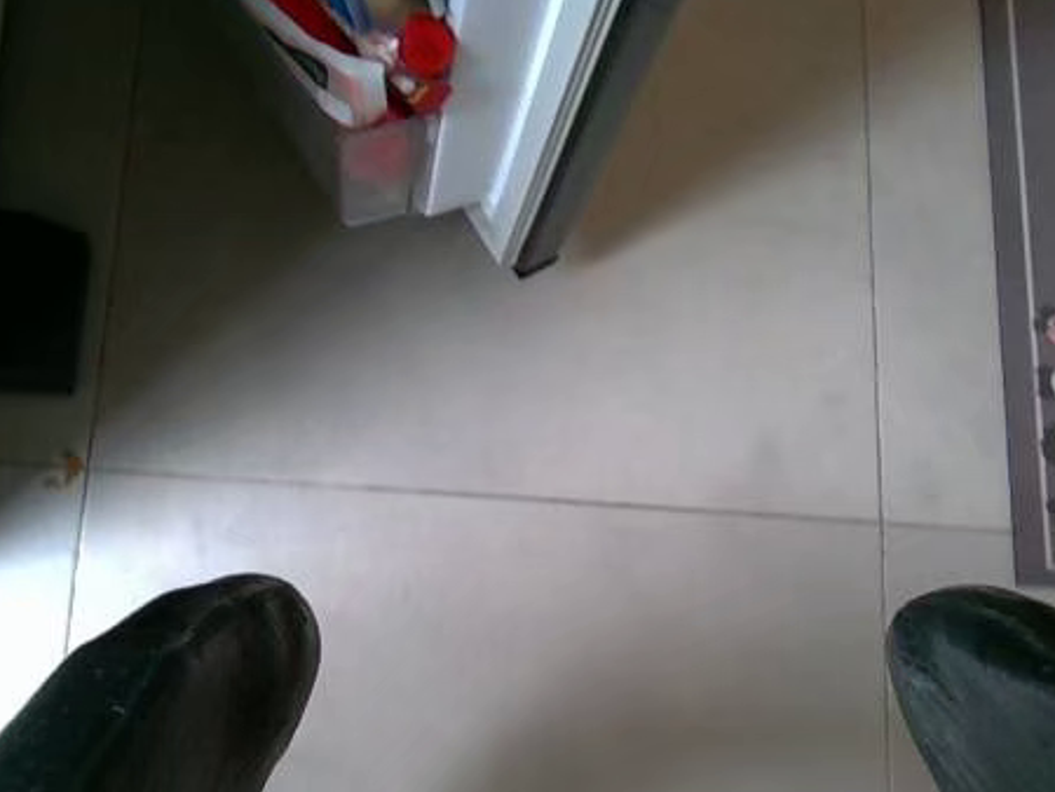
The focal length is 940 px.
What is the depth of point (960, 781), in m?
0.090
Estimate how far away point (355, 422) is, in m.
0.657
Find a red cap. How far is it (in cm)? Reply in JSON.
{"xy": [427, 45], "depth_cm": 44.9}
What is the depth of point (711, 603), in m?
0.683
